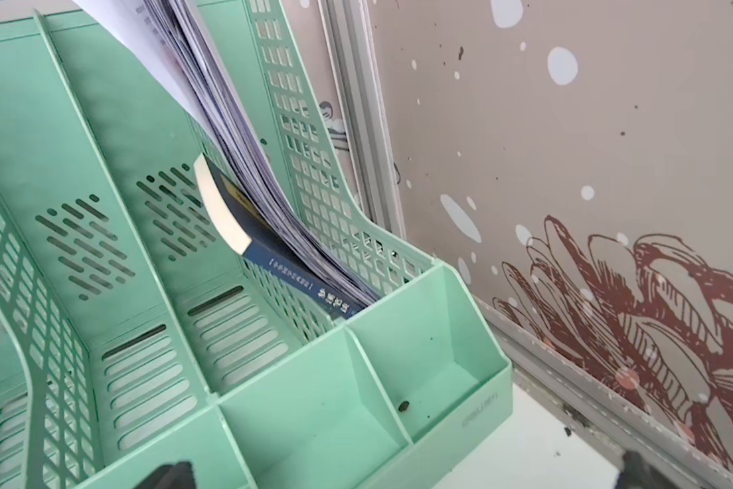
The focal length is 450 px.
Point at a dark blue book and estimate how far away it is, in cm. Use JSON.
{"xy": [286, 257], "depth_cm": 24.7}
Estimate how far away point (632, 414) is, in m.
0.345
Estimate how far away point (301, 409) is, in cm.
27.1
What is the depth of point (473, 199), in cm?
43.0
